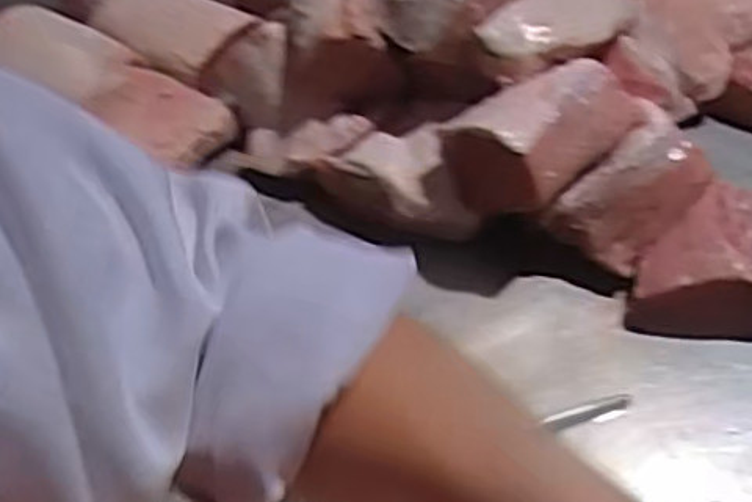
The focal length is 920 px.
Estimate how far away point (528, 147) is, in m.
0.792
